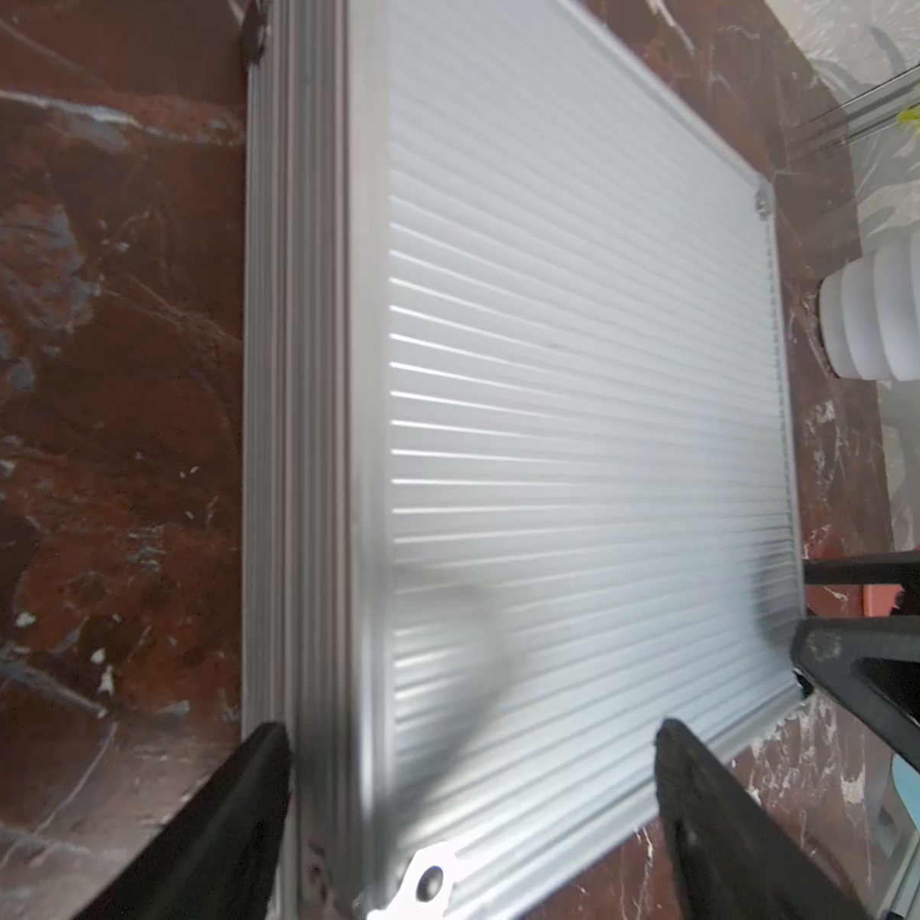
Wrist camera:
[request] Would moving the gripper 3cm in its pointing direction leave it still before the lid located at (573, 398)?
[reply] Yes
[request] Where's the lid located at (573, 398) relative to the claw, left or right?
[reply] Right
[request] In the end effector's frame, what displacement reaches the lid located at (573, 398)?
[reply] Right: 2.6cm; up: 4.3cm; forward: 5.7cm
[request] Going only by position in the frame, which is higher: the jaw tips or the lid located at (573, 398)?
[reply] The lid located at (573, 398)
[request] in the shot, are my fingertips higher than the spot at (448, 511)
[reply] No
